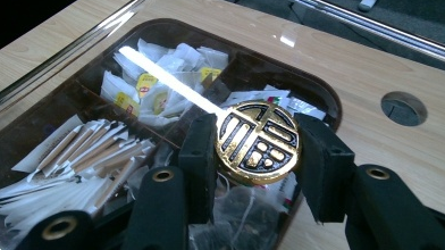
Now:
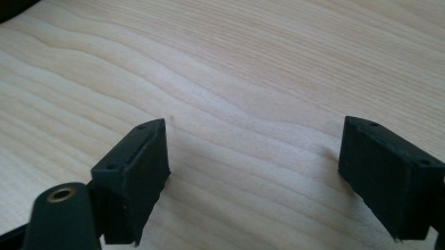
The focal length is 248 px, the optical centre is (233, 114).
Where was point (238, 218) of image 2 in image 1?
out of view
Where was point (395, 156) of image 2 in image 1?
on the gripper
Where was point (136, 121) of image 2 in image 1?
out of view
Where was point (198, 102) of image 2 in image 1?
out of view
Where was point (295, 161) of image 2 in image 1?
out of view
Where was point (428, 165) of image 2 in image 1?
on the gripper
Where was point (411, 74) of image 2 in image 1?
out of view
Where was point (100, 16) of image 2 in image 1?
out of view
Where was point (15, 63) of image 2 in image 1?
out of view
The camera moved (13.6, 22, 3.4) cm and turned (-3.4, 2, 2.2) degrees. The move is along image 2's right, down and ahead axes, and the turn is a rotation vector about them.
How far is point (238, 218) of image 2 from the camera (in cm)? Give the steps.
Same point in image 1: out of view, so can't triangulate
Estimated depth ≈ 10.2 cm
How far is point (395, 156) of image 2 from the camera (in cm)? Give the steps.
Same point in image 1: it moves with the camera, so can't triangulate
Estimated depth ≈ 6.6 cm
